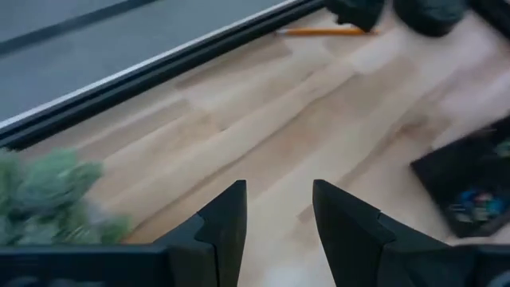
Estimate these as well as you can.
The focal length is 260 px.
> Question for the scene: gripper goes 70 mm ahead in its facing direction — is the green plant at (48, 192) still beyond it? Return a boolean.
false
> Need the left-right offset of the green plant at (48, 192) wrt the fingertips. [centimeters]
14.0 cm to the left
